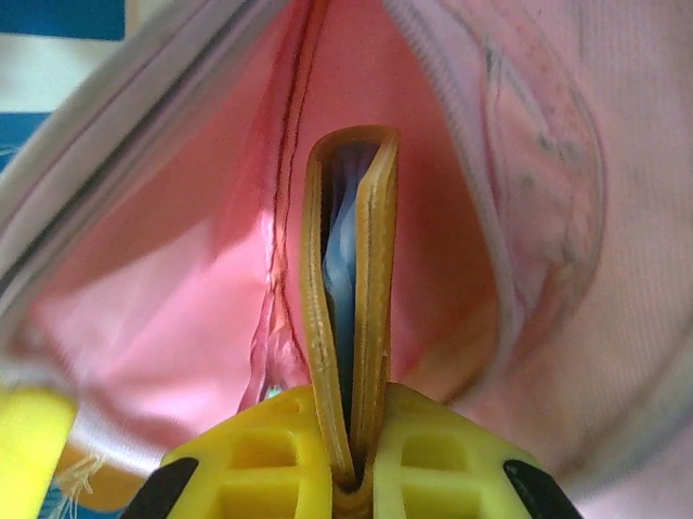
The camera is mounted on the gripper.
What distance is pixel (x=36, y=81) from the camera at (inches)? 19.6
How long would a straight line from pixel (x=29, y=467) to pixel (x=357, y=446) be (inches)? 3.7
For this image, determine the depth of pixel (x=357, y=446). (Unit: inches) 2.7
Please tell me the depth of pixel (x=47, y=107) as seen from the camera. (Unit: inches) 21.2
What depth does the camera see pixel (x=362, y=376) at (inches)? 2.7
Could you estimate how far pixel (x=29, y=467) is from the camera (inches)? 4.3
